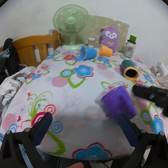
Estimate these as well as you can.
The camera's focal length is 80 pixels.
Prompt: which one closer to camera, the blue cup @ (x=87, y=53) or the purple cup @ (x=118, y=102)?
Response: That's the purple cup.

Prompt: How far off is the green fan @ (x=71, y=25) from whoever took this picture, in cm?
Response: It's roughly 37.1 cm from the lens.

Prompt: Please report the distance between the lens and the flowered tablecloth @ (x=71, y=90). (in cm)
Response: Close to 23.2 cm.

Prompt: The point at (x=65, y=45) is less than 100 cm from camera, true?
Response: Yes

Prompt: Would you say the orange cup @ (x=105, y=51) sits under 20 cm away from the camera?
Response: No

